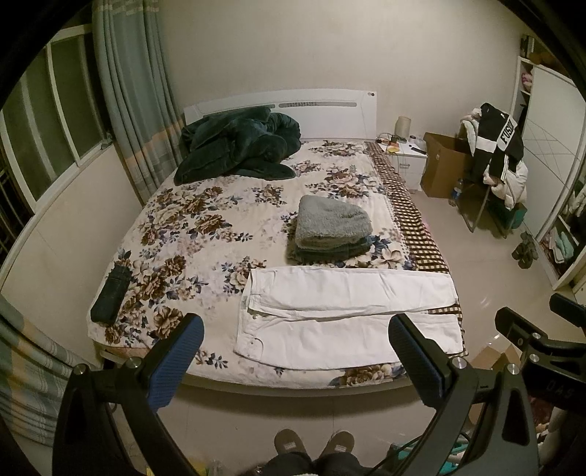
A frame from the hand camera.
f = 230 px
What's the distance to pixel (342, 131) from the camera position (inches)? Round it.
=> 75 in
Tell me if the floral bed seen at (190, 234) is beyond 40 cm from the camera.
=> yes
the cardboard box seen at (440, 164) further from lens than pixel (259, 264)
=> yes
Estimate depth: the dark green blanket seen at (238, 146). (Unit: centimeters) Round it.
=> 131 cm
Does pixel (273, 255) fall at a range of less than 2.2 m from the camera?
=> yes
